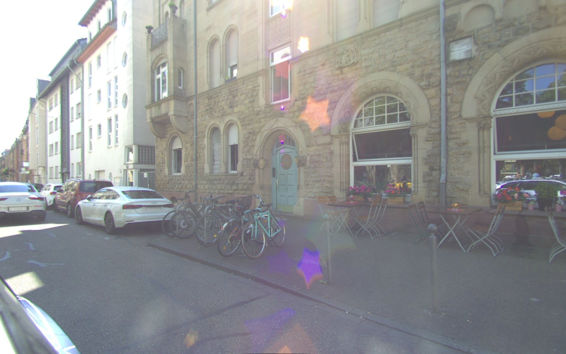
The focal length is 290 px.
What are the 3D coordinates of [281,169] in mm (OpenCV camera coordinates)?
(97, -242, 10965)

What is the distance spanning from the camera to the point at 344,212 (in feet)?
28.0

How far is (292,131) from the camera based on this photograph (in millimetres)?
9990

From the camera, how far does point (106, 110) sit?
75.0 feet

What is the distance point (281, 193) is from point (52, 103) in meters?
39.7

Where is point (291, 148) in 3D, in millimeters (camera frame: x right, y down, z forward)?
(473, -953, 10519)

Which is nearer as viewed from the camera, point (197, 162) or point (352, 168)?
point (352, 168)

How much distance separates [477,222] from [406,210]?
1.49m

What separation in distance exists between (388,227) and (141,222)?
22.4ft

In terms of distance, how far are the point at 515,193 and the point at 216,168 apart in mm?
10561

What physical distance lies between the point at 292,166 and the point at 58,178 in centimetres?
3399

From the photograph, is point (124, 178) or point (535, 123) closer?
point (535, 123)

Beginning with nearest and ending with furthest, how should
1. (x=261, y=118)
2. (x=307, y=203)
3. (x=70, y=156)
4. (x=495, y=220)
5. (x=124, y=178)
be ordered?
(x=495, y=220) < (x=307, y=203) < (x=261, y=118) < (x=124, y=178) < (x=70, y=156)

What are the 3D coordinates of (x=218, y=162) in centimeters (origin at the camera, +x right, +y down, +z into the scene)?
(-268, -58, 1318)

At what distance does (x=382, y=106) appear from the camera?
8219 millimetres

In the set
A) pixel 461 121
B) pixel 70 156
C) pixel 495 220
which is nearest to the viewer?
pixel 495 220

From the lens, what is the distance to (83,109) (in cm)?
2714

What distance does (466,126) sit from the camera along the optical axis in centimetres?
652

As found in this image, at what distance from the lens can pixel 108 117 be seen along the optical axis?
885 inches

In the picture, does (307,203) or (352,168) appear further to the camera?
(307,203)

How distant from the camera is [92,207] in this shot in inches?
377

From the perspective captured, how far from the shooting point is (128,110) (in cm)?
1969

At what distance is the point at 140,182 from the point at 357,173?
50.7 feet
